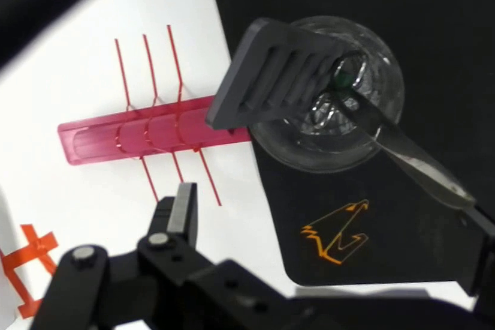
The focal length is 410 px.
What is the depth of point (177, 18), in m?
0.341
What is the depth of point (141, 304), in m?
0.109
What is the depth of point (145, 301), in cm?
10.9
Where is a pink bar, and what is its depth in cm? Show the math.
Pixel: (165, 128)
Opposite edges: (149, 108), (156, 153)
Apparent span = √((156 − 149)² + (153 − 108)²) = 46 px
True span ≈ 4.2 cm
Distance = focal length × true span / apparent span = 410 × 4.2 / 46 = 37.4 cm
